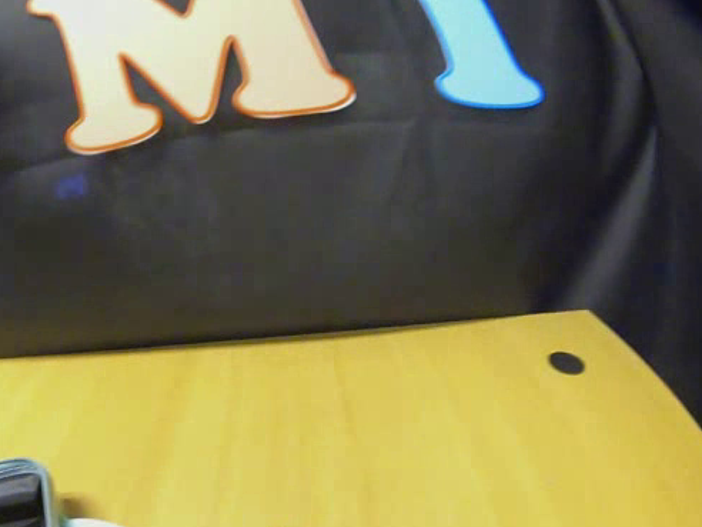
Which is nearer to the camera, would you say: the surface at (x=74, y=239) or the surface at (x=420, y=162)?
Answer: surface at (x=74, y=239)
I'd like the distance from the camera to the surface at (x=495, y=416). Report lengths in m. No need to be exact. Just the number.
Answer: 0.49
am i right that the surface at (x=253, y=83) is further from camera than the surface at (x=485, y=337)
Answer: no
